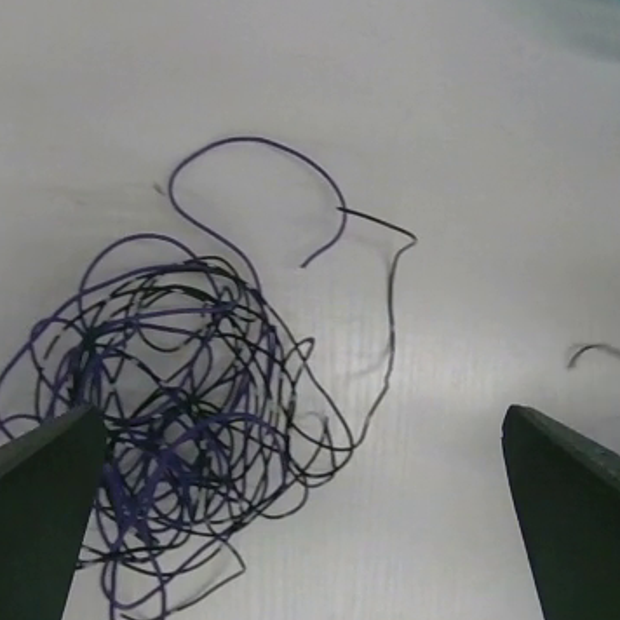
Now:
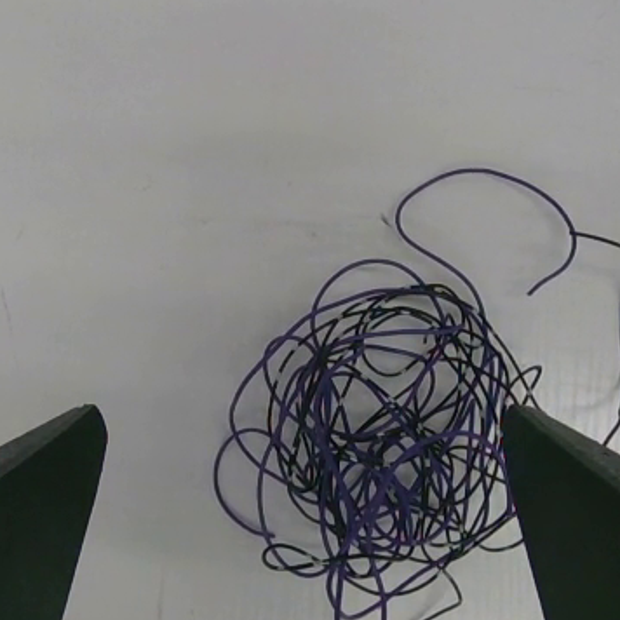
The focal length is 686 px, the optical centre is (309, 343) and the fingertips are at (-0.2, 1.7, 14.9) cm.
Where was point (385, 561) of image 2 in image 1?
[166, 543]
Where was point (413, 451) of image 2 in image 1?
[192, 433]
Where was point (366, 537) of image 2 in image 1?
[144, 519]
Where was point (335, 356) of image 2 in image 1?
[104, 338]
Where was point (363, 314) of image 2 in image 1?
[133, 294]
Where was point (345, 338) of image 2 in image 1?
[115, 320]
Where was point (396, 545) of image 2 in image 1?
[177, 525]
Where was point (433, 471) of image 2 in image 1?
[212, 450]
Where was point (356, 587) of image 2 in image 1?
[135, 571]
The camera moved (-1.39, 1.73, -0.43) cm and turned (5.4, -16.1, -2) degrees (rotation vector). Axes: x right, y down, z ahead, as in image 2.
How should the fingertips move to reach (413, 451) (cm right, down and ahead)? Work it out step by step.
Same point in image 1: (192, 433)
Lens distortion: small
With the camera's turn undone = (192, 433) rotated by (-5.4, 16.1, 2) degrees = (382, 498)
Parallax in y = 498 − 451 = 47 px
Pixels from centre = 498 − 343 = 155 px
Depth = (focal length × move down − pixels from centre × move ahead) ÷ parallax = (686 × 1.73 − 155 × (-0.43)) ÷ 47 = (1186.78 − (-66.65)) ÷ 47 = 1253.43 ÷ 47 = 26.7 cm
Right of the camera = (x − centre x) × depth ÷ focal length = (413 − 309) × 26.7 ÷ 686 = 4.0 cm
Down from the camera = (y − centre y) × depth ÷ focal length = (451 − 343) × 26.7 ÷ 686 = 4.2 cm
From the fingertips = (right, down, depth) − fingertips = (4.0, 4.2, 26.7) − (-0.2, 1.7, 14.9) = (4.2, 2.5, 11.8) cm
Is that point where the fingertips would close? no
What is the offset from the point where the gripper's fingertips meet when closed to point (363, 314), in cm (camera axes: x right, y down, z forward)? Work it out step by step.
Same point in image 1: (133, 294)
Lens distortion: small
With the camera's turn undone = (133, 294) rotated by (-5.4, 16.1, 2) degrees = (330, 357)
Parallax in y = 357 − 314 = 43 px
Pixels from centre = 357 − 343 = 14 px
Depth = (focal length × move down − pixels from centre × move ahead) ÷ parallax = (686 × 1.73 − 14 × (-0.43)) ÷ 43 = (1186.78 − (-6.02)) ÷ 43 = 1192.8 ÷ 43 = 27.7 cm
Right of the camera = (x − centre x) × depth ÷ focal length = (363 − 309) × 27.7 ÷ 686 = 2.2 cm
Down from the camera = (y − centre y) × depth ÷ focal length = (314 − 343) × 27.7 ÷ 686 = -1.2 cm
From the fingertips = (right, down, depth) − fingertips = (2.2, -1.2, 27.7) − (-0.2, 1.7, 14.9) = (2.4, -2.9, 12.8) cm
Is that point where the fingertips would close? no
